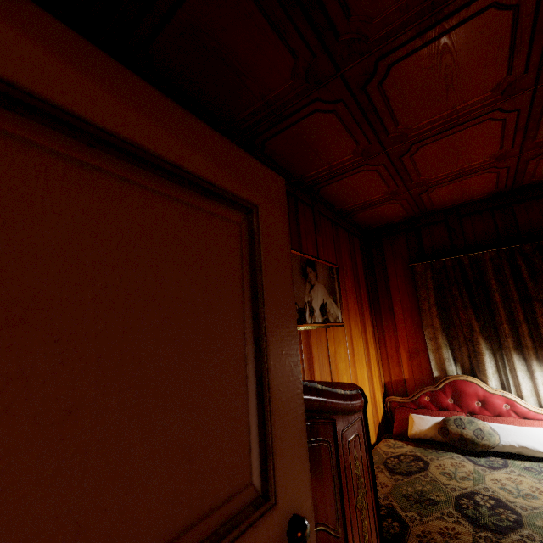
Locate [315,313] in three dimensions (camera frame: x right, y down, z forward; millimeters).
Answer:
(367, 352, 2277)

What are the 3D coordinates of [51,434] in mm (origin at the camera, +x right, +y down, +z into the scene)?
(-255, 189, 315)

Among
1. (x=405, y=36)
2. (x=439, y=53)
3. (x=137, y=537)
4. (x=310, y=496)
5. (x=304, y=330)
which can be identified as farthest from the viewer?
(x=304, y=330)

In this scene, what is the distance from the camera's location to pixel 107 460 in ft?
1.16

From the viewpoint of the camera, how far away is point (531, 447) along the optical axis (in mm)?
2156

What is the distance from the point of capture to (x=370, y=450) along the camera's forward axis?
4.66ft

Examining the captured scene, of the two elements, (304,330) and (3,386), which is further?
(304,330)

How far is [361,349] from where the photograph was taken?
2971 millimetres

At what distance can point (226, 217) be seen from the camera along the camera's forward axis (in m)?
0.62

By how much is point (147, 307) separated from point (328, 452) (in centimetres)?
103

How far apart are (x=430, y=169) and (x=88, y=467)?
2801 mm

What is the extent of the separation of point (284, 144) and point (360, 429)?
1.81m

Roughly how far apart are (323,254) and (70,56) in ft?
7.85

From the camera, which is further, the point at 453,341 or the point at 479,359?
the point at 453,341

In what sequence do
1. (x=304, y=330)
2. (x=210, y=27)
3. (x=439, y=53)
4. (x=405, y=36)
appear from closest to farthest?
(x=210, y=27) < (x=405, y=36) < (x=439, y=53) < (x=304, y=330)

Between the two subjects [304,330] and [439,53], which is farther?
[304,330]

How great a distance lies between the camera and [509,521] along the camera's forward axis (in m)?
1.51

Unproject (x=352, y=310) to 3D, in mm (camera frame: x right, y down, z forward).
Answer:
(891, 434, 2984)

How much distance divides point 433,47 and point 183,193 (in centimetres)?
152

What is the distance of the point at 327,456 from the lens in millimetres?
1080

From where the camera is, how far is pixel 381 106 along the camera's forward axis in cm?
163

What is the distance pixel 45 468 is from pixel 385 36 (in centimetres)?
177

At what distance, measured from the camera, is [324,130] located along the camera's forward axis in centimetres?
180
